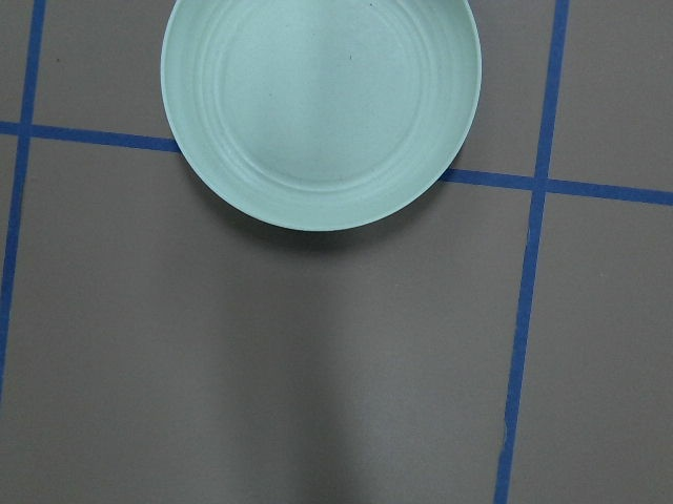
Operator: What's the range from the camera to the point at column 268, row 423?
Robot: 38 cm
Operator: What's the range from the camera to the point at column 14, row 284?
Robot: 39 cm
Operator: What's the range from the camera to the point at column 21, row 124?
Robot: 39 cm
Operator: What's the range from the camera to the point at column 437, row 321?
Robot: 37 cm
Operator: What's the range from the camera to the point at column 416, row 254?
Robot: 37 cm
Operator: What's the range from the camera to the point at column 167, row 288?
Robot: 38 cm
